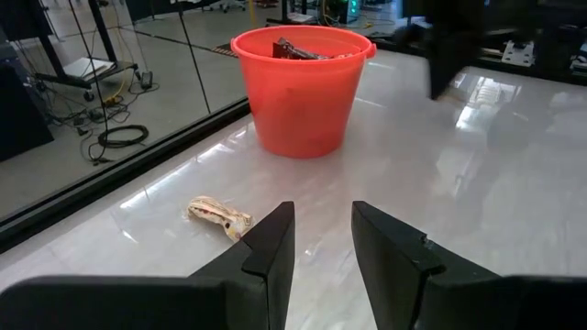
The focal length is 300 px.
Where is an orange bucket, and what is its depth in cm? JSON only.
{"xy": [300, 91], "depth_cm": 30.0}
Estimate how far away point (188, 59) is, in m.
3.235
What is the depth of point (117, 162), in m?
0.332
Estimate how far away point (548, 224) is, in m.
0.285
